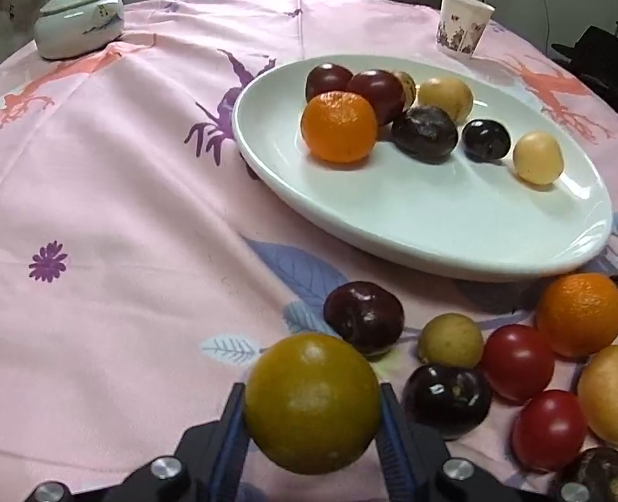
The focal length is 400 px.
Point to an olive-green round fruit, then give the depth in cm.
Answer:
(312,403), 9.1 cm

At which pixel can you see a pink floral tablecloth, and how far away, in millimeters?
(82, 241), 196 millimeters

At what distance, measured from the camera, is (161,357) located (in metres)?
0.153

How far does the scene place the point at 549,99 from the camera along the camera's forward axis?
1.271 ft

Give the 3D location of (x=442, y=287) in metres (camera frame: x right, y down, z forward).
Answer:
(0.065, 0.017, 0.188)

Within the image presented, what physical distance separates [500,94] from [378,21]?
0.322 metres

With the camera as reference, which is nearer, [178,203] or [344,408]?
[344,408]

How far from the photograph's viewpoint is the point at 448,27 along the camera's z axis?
0.444m

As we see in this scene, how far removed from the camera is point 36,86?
0.363m

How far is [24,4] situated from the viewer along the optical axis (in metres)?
0.830

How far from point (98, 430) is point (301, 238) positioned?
0.433 ft

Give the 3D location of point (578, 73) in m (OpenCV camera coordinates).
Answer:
(0.890, -0.620, 1.023)

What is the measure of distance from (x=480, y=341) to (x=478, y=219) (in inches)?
3.94

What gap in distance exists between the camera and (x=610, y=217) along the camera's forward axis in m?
0.194

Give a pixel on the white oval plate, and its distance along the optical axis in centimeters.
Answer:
(442, 228), 21.2 centimeters

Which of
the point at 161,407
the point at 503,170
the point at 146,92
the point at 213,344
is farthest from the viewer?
the point at 146,92

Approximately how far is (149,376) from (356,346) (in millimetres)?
84

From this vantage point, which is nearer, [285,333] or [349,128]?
[285,333]

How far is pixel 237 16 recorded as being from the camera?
0.513m

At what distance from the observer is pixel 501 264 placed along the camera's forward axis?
6.06 inches
